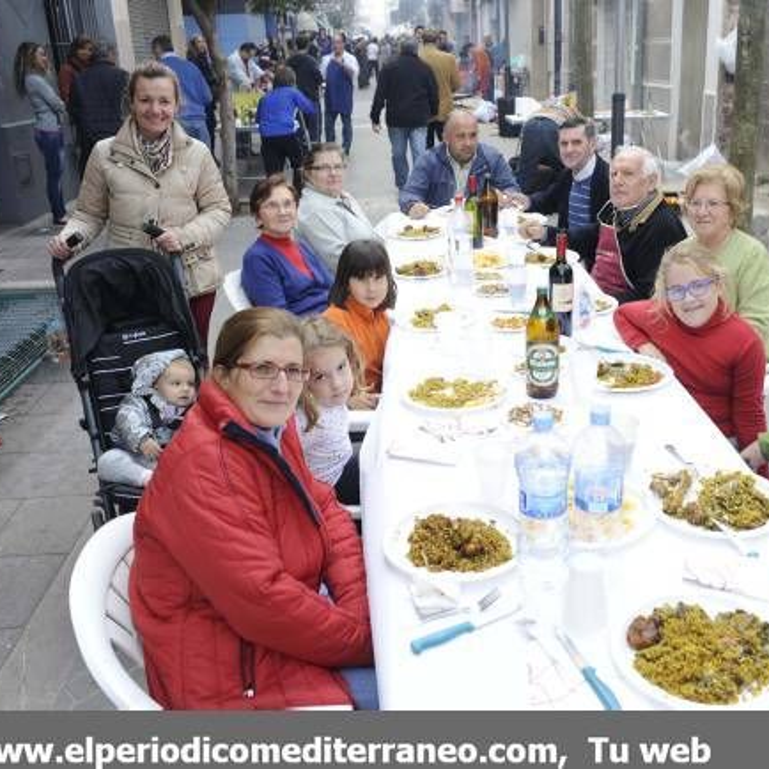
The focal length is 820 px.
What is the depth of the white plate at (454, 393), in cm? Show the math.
Edges: (407, 394), (504, 394)
Actual size ≈ 35.1 cm
Size in the image = 504 - 407 = 97 px
Distance from the camera = focal length · actual size / size in the image = 820 · 35.1 / 97 = 296.7 cm
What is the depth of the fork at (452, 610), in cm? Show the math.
Edges: (416, 610), (499, 598)
Actual size ≈ 19.8 cm
Size in the image = √((499 - 416)² + (610 - 598)²) = 84 px
Distance from the camera = focal length · actual size / size in the image = 820 · 19.8 / 84 = 193.3 cm
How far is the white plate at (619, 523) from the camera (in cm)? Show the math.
Edges: (569, 539), (654, 509)
Actual size ≈ 23.9 cm
Size in the image = √((654 - 569)² + (539 - 509)²) = 90 px
Distance from the camera = focal length · actual size / size in the image = 820 · 23.9 / 90 = 217.8 cm
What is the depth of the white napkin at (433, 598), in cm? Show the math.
Edges: (410, 599), (461, 599)
Actual size ≈ 12.0 cm
Size in the image = 461 - 410 = 51 px
Distance from the camera = focal length · actual size / size in the image = 820 · 12.0 / 51 = 192.9 cm
